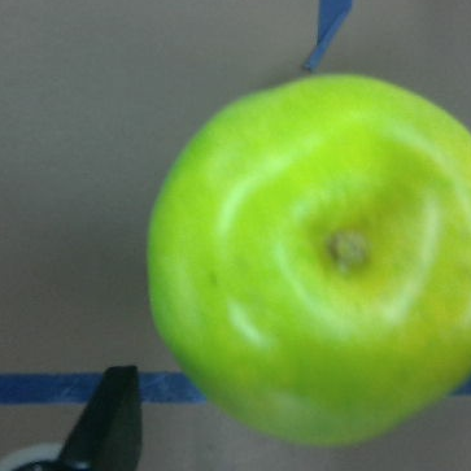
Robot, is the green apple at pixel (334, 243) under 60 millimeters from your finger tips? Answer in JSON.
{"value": true}
